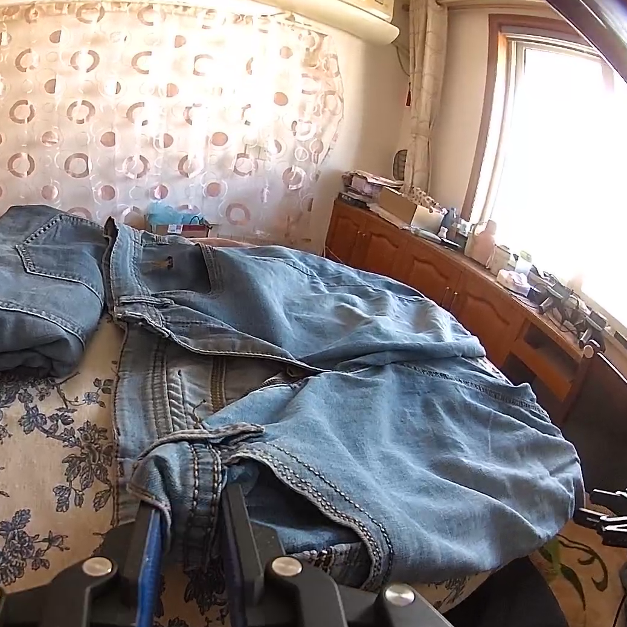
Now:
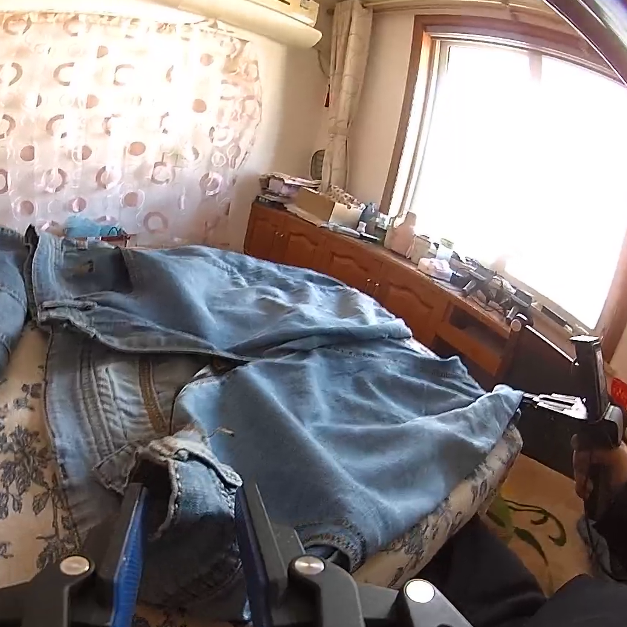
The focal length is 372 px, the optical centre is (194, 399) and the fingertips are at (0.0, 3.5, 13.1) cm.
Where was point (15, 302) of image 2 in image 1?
[92, 296]
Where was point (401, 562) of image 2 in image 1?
[441, 596]
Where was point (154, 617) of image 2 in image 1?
[195, 622]
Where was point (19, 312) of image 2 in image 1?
[96, 306]
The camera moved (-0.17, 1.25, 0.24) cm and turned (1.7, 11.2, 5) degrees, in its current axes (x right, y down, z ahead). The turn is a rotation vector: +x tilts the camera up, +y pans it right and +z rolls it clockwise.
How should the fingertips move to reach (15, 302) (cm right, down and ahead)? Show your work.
Same point in image 1: (92, 296)
Lens distortion: too large to triangulate
Depth ≈ 29.5 cm
Right of the camera ≈ -15.9 cm
Down from the camera ≈ -8.6 cm
From the fingertips = (right, down, depth) - fingertips = (-15.9, -8.6, 29.5) - (0.0, 3.5, 13.1) = (-15.9, -12.1, 16.4) cm
Between the fingers? no
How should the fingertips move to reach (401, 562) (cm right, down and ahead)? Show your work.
Same point in image 1: (441, 596)
Lens distortion: too large to triangulate
Depth ≈ 18.5 cm
Right of the camera ≈ 12.7 cm
Down from the camera ≈ 10.0 cm
From the fingertips = (right, down, depth) - fingertips = (12.7, 10.0, 18.5) - (0.0, 3.5, 13.1) = (12.7, 6.5, 5.4) cm
Between the fingers? no
